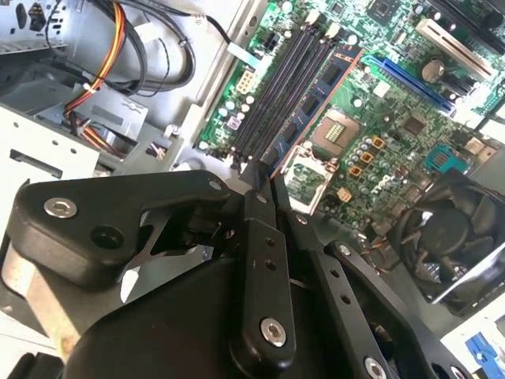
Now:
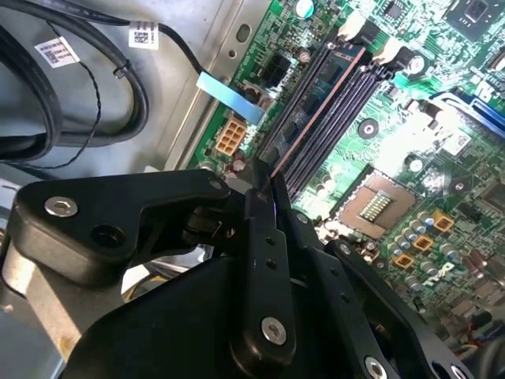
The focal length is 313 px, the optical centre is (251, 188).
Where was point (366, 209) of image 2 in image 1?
[329, 134]
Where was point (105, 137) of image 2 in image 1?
[169, 84]
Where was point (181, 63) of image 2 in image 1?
[216, 39]
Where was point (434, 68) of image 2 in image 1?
[363, 41]
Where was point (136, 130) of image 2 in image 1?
[188, 80]
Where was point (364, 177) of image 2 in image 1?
[326, 110]
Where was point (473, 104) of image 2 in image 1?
[385, 62]
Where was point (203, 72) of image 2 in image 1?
[231, 42]
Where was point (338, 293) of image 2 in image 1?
on the gripper
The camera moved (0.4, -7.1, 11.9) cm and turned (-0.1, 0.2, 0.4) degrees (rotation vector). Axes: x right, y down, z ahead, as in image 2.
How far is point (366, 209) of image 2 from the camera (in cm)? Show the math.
Same point in image 1: (329, 134)
Lens distortion: small
Corrected for the turn = (329, 134) rotated by (0.1, -0.2, -0.4) degrees = (327, 133)
Parallax in y = 133 - 209 = -76 px
Pixels from centre = 133 - 188 = -55 px
Depth = (focal length * move down - pixels from centre * move ahead) / parallax = (313 * (-7.1) - (-55) * 11.9) / (-76) = (-2222.3 - (-654.5)) / (-76) = -1567.8 / (-76) = 20.6 cm
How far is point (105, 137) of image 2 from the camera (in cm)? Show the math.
Same point in image 1: (169, 84)
Lens distortion: small
Corrected for the turn = (169, 84) rotated by (0.1, -0.2, -0.4) degrees = (167, 84)
Parallax in x = 167 - 105 = 62 px
Pixels from centre = 167 - 251 = -84 px
Depth = (focal length * move right - pixels from centre * move ahead) / parallax = (313 * 0.4 - (-84) * 11.9) / 62 = (125.2 - (-999.6)) / 62 = 1124.8 / 62 = 18.1 cm
